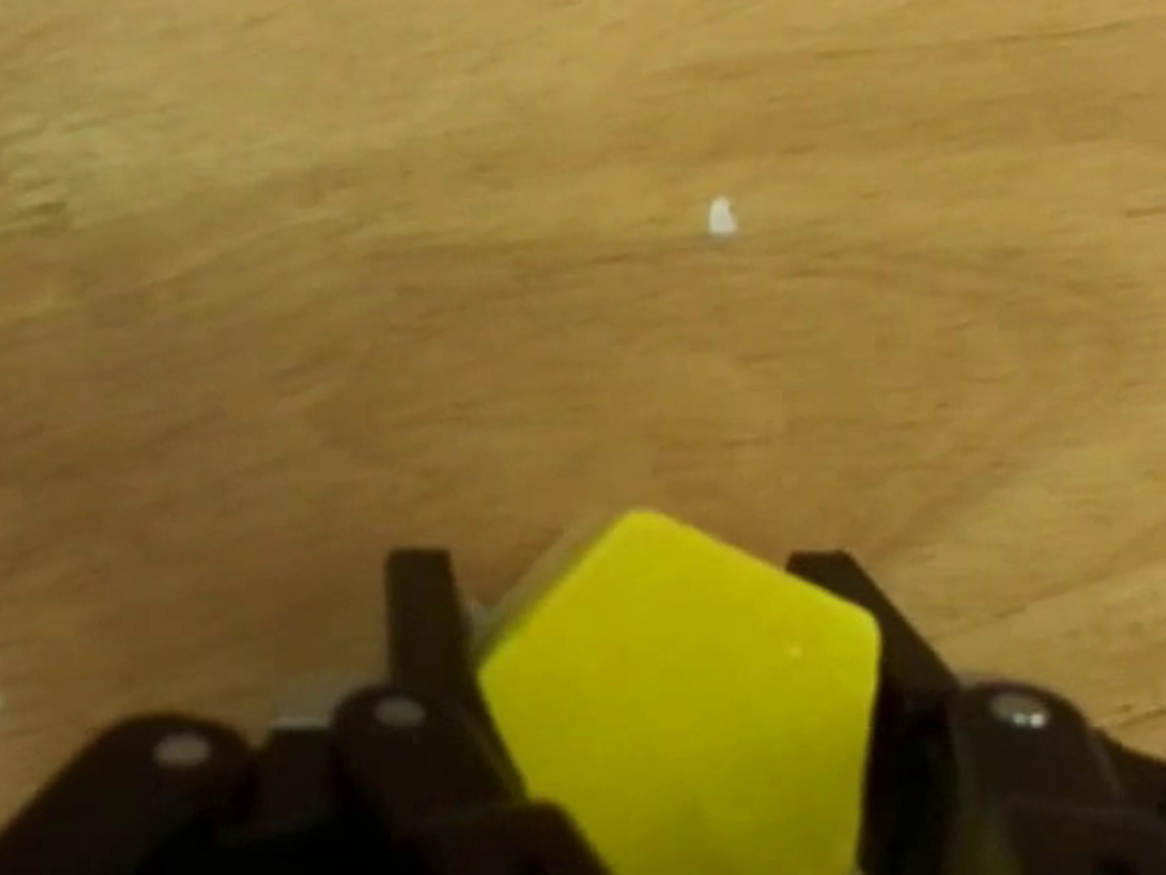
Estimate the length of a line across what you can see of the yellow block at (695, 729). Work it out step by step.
Physical span ≈ 3.9 cm
Edges: (490, 638), (860, 803)
Apparent span = √((860 - 490)² + (803 - 638)²) = 405 px
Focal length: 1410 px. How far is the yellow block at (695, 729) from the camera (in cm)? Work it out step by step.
Distance from the camera = focal length · physical span / apparent span = 1410 · 3.9 / 405 = 13.6 cm
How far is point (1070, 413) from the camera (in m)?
0.178
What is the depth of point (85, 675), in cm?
17.4
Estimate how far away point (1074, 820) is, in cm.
10.4
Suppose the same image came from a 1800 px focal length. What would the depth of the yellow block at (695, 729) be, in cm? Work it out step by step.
Distance from the camera = focal length · physical span / apparent span = 1800 · 3.9 / 405 = 17.3 cm
